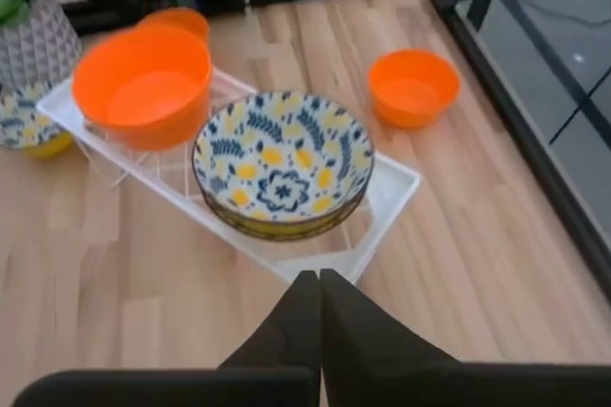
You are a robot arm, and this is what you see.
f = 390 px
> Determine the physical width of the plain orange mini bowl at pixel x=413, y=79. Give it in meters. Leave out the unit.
0.115
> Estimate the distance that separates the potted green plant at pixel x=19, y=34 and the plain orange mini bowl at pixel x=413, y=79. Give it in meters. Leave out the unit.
0.536
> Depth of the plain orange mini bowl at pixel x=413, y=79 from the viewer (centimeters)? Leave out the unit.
56.7
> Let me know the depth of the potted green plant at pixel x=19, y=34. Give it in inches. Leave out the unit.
19.8
